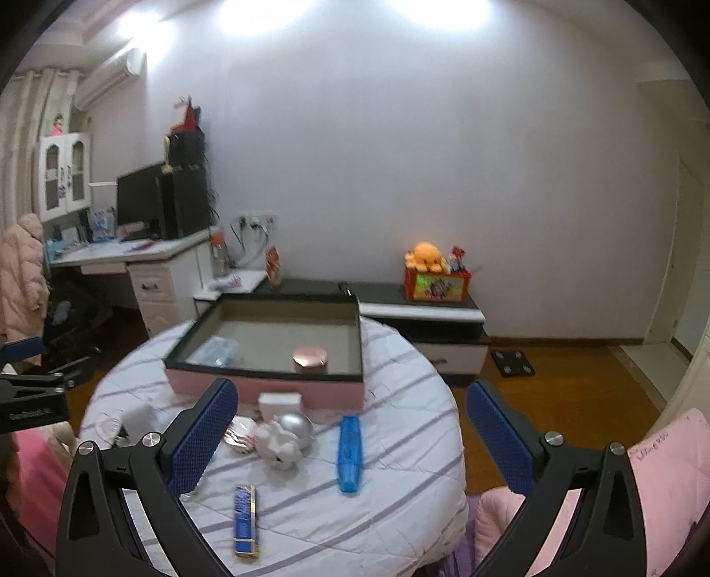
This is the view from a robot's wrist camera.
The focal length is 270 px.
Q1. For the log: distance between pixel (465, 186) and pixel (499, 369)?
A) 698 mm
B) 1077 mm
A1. B

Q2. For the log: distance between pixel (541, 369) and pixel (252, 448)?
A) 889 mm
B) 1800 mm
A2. B

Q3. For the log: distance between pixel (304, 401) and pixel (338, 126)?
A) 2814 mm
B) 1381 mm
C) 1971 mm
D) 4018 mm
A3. B

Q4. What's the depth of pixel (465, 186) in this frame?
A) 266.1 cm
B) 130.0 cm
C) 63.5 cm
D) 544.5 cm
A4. B

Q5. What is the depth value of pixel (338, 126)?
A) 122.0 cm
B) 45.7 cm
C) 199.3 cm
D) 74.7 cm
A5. A

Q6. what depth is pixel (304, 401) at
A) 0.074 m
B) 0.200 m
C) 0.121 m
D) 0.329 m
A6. D

